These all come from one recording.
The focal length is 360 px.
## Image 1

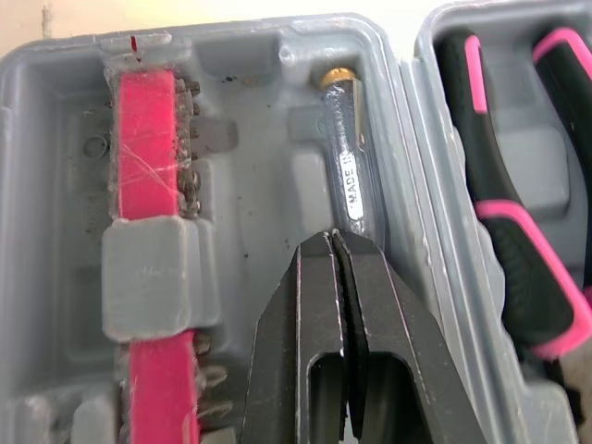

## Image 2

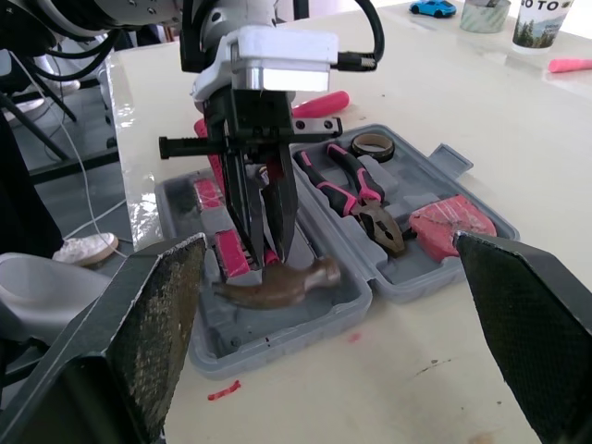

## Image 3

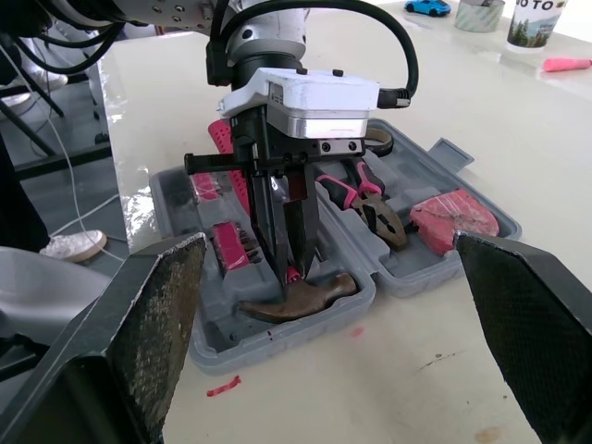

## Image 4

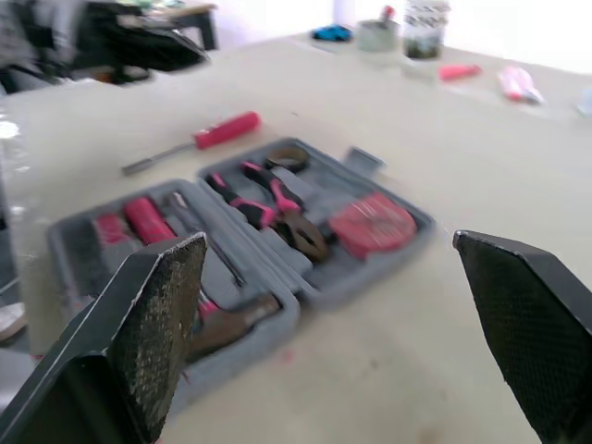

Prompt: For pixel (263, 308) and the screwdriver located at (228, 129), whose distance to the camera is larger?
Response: the screwdriver located at (228, 129)

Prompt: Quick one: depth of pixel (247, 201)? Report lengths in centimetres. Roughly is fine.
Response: 31 centimeters

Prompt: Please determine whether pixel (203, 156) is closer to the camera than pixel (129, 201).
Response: no

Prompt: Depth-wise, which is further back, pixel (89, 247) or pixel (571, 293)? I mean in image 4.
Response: pixel (89, 247)

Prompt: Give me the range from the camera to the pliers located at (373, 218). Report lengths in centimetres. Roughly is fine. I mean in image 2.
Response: 29 centimeters

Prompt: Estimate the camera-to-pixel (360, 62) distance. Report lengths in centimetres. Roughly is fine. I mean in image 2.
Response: 19 centimeters

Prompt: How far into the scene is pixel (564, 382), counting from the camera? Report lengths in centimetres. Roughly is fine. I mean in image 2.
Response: 6 centimeters

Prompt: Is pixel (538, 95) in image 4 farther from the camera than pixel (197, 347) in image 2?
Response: yes

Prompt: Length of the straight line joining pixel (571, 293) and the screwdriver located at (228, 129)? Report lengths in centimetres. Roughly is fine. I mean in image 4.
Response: 41 centimeters

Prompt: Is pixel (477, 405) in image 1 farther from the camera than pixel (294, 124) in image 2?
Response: no

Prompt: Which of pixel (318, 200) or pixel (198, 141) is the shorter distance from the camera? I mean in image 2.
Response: pixel (198, 141)

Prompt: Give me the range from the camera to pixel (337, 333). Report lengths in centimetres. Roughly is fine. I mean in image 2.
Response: 23 centimeters

